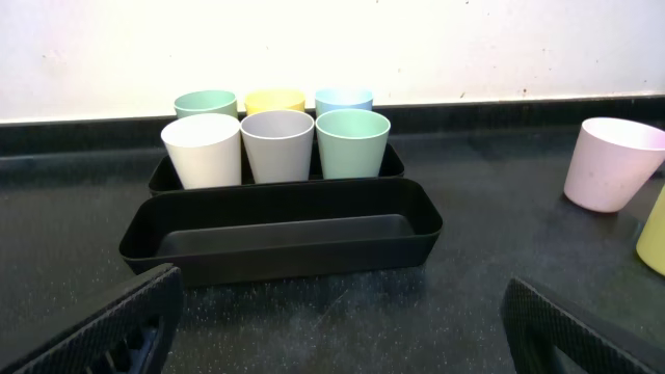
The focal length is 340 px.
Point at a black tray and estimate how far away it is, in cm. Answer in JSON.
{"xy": [262, 232], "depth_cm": 32.8}
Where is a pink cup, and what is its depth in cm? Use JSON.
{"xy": [619, 149], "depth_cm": 31.6}
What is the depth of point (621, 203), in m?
0.35
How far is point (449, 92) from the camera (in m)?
0.50
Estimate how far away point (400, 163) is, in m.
0.36
